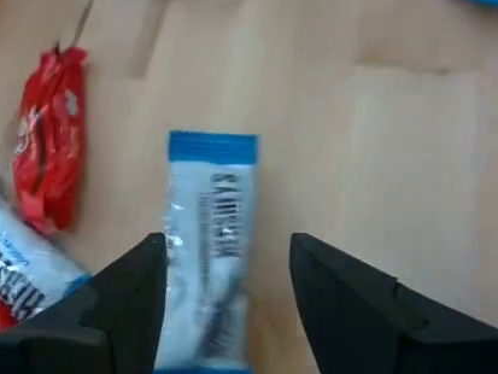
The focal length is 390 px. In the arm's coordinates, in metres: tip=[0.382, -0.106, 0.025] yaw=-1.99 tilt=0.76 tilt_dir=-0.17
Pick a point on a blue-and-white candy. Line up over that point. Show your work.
Blue-and-white candy: at (210, 240)
Where the gripper would land: (239, 261)
Error right in the image ≈ -0.009 m
Error up in the image ≈ 0.007 m
Image right, in the arm's axes = (cos(yaw), sin(yaw)) = (cos(-1.99), sin(-1.99)) = (-0.407, -0.913)
Image up, in the arm's axes = (-sin(yaw), cos(yaw)) = (0.913, -0.407)
Move = error right * image right + error up * image up = -0.009 * (-0.407, -0.913) + 0.007 * (0.913, -0.407) = (0.010, 0.005) m
New position = tip + move = (0.382, -0.106) + (0.010, 0.005) = (0.392, -0.101) m
Distance to move = sqrt(0.010^2 + 0.005^2) = 0.011 m
Lined up before the move (within 0.02 m)? 0.011 < 0.02, so yes
